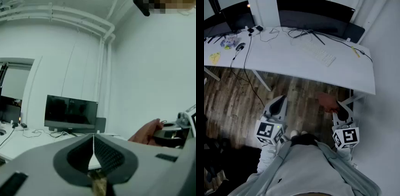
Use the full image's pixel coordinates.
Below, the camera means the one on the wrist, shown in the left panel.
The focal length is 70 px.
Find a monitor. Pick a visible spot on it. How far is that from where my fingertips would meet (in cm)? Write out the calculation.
Where the fingertips would meet: at (99, 131), depth ~ 11.0 cm
Monitor: at (70, 112), depth ~ 77.7 cm
Forward = object depth - fingertip depth = 77.7 - 11.0 = 66.7 cm
Right of the fingertips ~ -28.6 cm
Down from the fingertips ~ 9.2 cm
Total distance = sqrt(forward**2 + right**2 + down**2) = sqrt(66.7**2 + (-28.6)**2 + 9.2**2) = 73.2 cm
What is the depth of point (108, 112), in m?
1.148
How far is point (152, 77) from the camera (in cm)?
71.5
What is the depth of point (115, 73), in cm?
136.2
